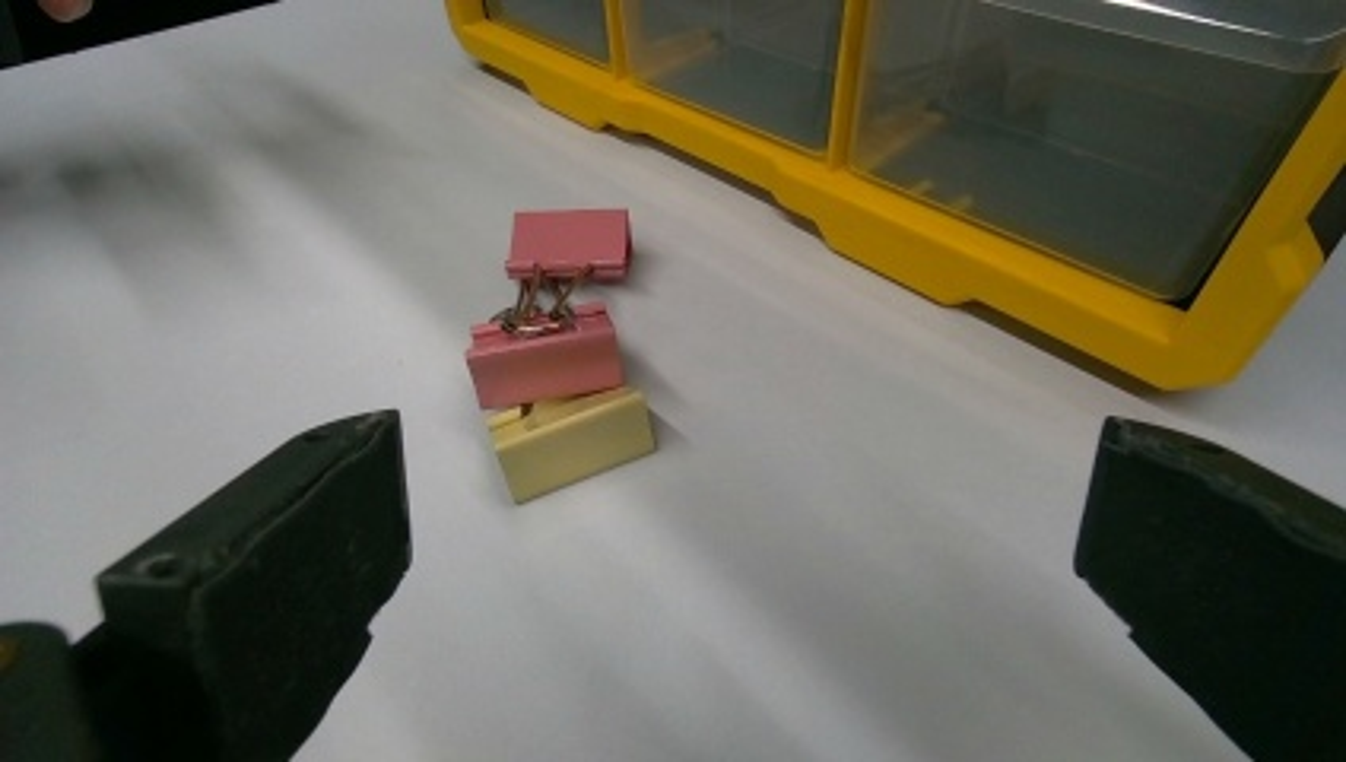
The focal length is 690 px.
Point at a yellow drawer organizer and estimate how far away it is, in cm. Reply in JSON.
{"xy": [1061, 157], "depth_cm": 19.1}
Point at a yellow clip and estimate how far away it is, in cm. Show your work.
Location: (563, 439)
Edges: (499, 461), (647, 412)
Size in the image = √((647 − 499)² + (461 − 412)²) = 156 px
Physical size ≈ 4.1 cm
Distance from the camera = focal length × physical size ÷ size in the image = 690 × 4.1 ÷ 156 = 18.1 cm
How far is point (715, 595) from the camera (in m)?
0.165
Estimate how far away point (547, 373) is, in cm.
19.3
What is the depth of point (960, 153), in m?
0.212
